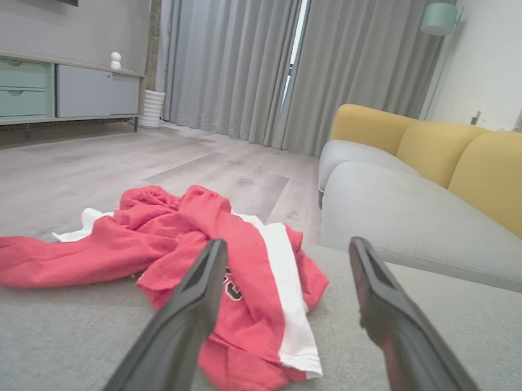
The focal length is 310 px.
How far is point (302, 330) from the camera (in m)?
0.246
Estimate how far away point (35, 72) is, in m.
1.645
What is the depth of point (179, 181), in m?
1.767
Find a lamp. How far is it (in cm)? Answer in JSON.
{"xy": [438, 19], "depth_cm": 264.9}
